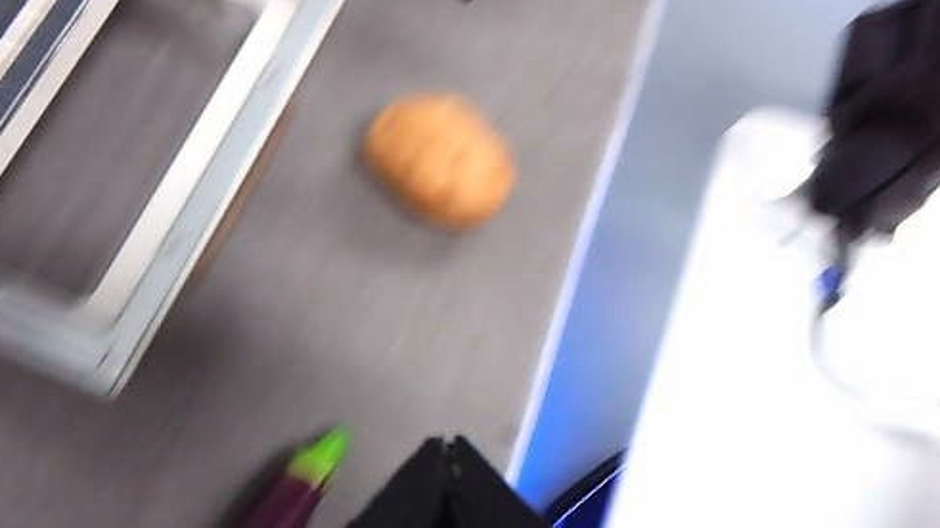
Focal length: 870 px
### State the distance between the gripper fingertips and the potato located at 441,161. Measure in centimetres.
about 37.6 cm

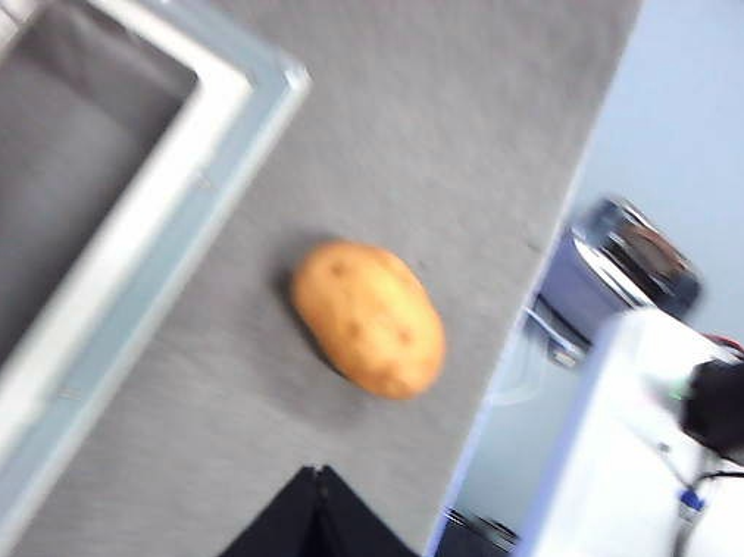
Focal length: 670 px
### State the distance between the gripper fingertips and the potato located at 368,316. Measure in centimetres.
about 22.7 cm

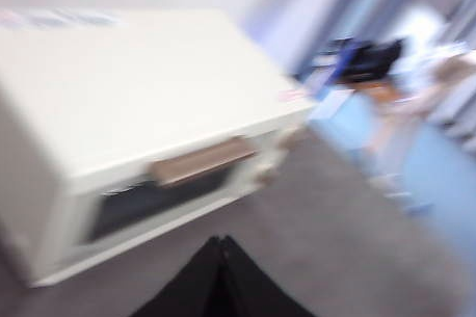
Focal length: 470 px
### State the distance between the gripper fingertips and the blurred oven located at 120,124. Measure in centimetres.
about 31.4 cm

